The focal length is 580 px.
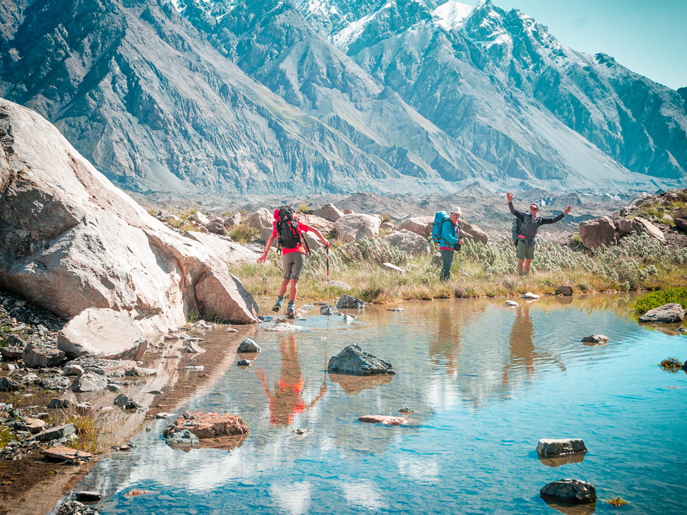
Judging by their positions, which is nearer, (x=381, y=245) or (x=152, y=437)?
(x=152, y=437)

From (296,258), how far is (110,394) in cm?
544

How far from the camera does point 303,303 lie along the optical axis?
1204 centimetres

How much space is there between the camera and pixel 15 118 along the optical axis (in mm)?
7941

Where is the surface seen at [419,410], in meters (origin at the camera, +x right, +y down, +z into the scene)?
(0.66, 1.33, 4.99)

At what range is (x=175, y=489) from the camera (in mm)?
3527

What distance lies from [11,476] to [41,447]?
418 millimetres

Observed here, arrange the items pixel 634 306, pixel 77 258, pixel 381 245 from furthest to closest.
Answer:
pixel 381 245
pixel 634 306
pixel 77 258

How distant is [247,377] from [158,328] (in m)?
2.44

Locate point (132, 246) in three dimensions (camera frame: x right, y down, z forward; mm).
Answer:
(-2877, -148, 7907)

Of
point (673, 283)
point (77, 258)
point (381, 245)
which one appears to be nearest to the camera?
point (77, 258)

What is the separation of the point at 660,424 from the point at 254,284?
32.3 feet

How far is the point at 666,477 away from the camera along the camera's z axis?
3.64 meters

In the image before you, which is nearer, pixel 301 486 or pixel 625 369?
pixel 301 486

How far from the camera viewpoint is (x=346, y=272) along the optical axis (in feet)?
47.6

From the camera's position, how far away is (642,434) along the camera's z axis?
4.33 meters

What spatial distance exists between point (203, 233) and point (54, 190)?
11275mm

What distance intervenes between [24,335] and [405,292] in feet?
26.7

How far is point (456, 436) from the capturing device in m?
4.37

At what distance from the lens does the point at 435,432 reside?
4.46 metres

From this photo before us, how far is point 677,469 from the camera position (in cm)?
375

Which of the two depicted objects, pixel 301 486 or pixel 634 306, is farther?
pixel 634 306

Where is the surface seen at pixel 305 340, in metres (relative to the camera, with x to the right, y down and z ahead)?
(-0.54, 1.16, 8.11)
